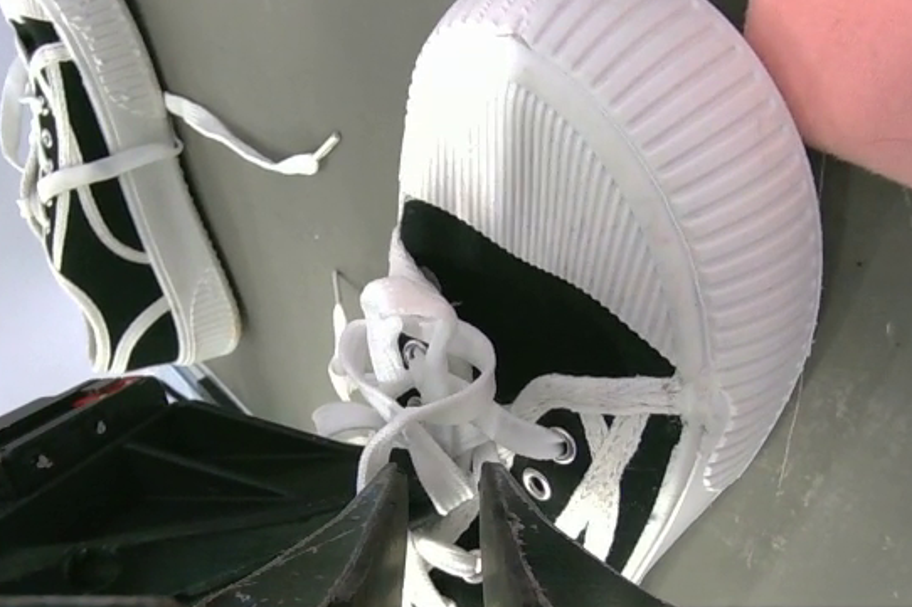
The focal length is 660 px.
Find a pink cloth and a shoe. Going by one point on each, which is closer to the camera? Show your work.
Pink cloth: pixel (884, 61), depth ~ 9.2 cm
Shoe: pixel (588, 320), depth ~ 12.6 cm
Depths: 9.2 < 12.6
Answer: pink cloth
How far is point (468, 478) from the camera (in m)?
0.157
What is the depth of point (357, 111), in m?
0.215
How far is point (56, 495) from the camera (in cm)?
14.3
